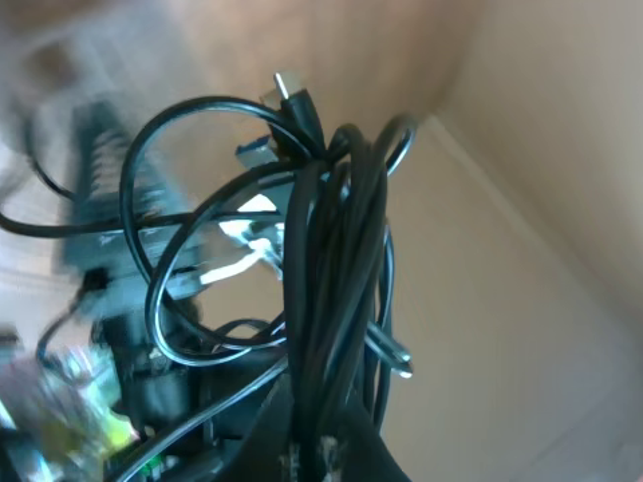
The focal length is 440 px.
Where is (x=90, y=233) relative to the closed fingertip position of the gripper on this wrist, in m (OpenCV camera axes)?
(-0.103, -0.037, 0.101)

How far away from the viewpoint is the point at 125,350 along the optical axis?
0.810ft

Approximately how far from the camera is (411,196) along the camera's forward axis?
0.89 meters

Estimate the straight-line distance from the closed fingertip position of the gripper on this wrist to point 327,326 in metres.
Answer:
0.02

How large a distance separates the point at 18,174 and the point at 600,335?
0.93 metres

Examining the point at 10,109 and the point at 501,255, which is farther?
the point at 501,255

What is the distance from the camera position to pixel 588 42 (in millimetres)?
511

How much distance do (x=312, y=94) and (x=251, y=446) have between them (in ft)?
1.55

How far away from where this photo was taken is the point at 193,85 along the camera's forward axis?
345 mm

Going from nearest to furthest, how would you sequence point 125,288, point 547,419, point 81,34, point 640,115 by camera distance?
point 125,288, point 81,34, point 640,115, point 547,419

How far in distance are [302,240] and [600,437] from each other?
3.054 ft

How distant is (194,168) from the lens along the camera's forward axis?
44.4 cm

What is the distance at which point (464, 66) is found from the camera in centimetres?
72.6

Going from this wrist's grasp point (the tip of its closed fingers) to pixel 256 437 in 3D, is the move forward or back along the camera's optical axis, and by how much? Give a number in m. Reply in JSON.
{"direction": "back", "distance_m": 0.030}

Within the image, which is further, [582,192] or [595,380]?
[595,380]

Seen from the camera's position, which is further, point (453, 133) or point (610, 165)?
point (453, 133)

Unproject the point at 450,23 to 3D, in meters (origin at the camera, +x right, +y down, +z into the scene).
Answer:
(0.172, -0.290, 0.577)

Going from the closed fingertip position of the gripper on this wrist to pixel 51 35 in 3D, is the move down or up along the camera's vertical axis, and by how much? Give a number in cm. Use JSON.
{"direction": "up", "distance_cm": 14.6}

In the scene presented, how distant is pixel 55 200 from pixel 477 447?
794 millimetres

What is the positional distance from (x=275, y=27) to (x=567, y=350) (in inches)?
30.74

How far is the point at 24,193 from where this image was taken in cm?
31.9

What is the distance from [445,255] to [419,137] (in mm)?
253

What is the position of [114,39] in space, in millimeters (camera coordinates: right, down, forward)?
(-126, -122, 261)

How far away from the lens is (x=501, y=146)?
0.79 m

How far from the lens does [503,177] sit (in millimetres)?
850

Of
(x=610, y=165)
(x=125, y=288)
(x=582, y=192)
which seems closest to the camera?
(x=125, y=288)

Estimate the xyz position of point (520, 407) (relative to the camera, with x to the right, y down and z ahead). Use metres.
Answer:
(0.370, 0.310, 0.806)
